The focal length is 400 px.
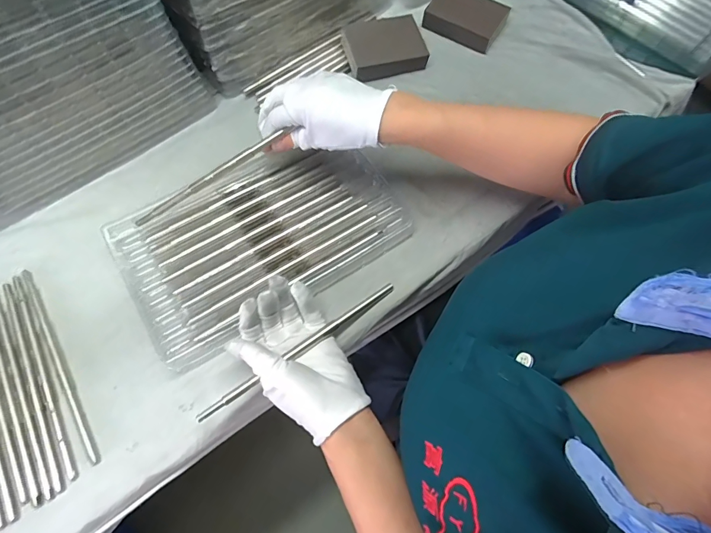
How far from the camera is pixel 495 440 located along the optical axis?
22.4 centimetres

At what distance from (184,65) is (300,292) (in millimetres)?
289

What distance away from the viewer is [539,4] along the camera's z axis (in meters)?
0.554

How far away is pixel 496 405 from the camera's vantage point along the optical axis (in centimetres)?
23.5

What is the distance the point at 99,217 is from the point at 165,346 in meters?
0.179

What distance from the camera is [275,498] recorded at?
926mm

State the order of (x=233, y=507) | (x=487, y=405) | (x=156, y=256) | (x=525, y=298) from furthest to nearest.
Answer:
(x=233, y=507) → (x=156, y=256) → (x=525, y=298) → (x=487, y=405)

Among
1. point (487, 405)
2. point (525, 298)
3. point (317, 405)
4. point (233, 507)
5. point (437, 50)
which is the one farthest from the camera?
point (233, 507)

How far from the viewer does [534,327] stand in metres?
0.248

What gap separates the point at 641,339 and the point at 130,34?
18.48 inches

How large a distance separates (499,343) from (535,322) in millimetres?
26

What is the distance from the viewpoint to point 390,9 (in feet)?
1.838

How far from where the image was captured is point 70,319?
39.4 cm

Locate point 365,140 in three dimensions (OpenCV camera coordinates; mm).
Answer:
(10, -118, 372)

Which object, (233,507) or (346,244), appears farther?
(233,507)

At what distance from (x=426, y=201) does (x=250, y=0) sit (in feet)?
0.943

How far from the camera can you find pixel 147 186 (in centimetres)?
45.3

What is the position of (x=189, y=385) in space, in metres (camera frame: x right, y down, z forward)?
(-0.155, 0.112, 0.372)

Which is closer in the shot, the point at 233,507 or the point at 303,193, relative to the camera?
the point at 303,193

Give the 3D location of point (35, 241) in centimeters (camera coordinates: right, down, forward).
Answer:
(-33.9, -2.6, 42.1)

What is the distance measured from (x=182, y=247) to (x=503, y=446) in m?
0.348

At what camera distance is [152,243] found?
0.411m

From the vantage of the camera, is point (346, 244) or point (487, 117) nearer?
point (487, 117)
